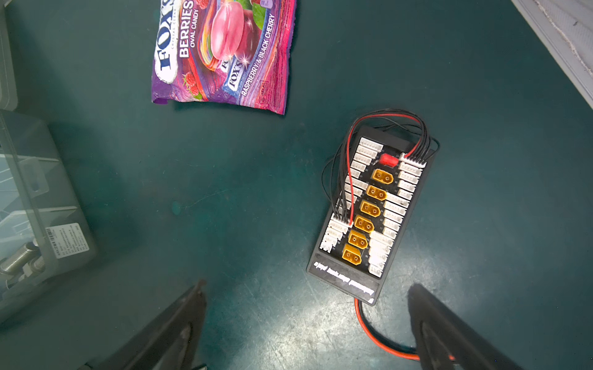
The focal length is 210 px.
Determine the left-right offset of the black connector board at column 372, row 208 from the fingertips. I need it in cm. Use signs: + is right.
5.9
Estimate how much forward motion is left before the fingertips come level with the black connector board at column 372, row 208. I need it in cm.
8.8
